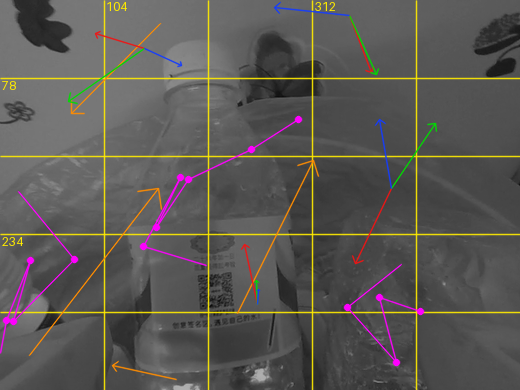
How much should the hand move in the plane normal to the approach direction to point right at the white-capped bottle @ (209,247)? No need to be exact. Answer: Move 2 cm left and 1 cm up.
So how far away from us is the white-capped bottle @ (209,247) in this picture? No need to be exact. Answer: Its depth is about 12 cm.
